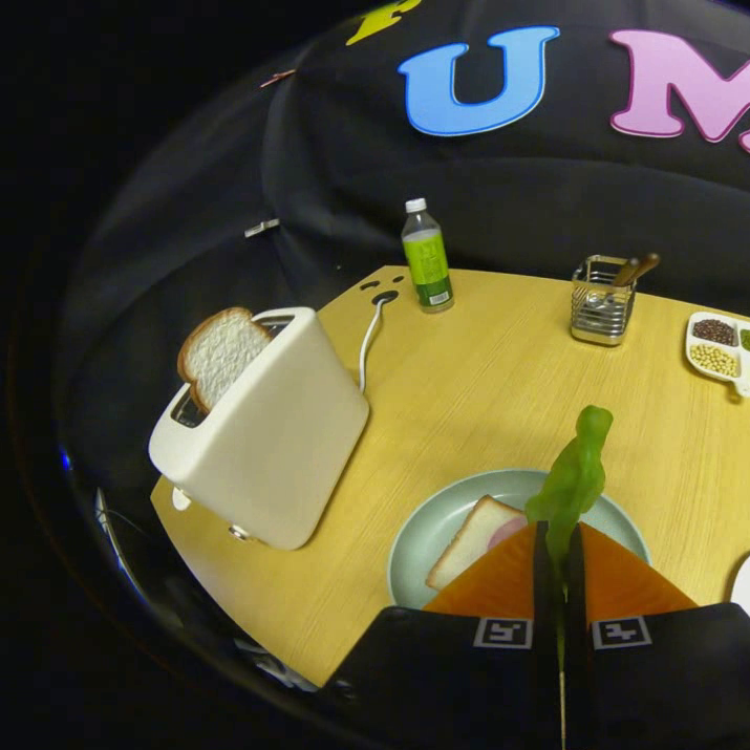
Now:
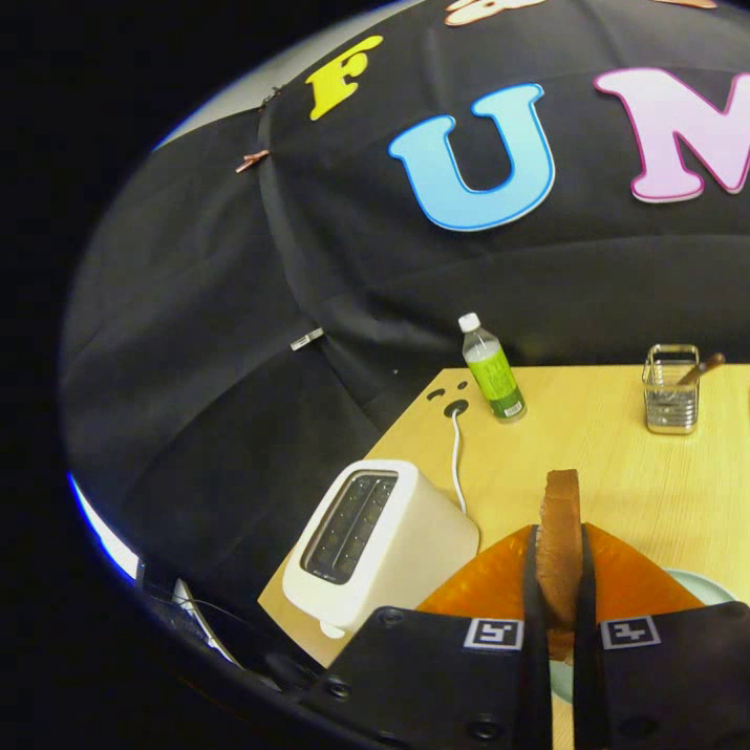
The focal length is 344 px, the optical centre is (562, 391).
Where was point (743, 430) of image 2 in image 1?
[670, 354]
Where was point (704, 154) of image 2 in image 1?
[692, 106]
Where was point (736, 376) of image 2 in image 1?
[674, 308]
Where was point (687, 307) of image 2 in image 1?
[639, 236]
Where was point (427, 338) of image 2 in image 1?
[376, 235]
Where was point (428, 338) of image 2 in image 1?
[377, 235]
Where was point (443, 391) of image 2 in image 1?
[377, 283]
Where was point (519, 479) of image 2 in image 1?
[427, 365]
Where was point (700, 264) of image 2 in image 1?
[662, 197]
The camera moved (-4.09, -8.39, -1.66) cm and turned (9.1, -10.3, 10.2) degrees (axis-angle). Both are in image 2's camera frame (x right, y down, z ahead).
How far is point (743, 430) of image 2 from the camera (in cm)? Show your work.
In image 1: (670, 354)
Lens distortion: too large to triangulate
Estimated depth ≈ 45.4 cm
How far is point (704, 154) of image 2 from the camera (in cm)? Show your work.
In image 1: (692, 106)
Lens distortion: too large to triangulate
Estimated depth ≈ 38.2 cm
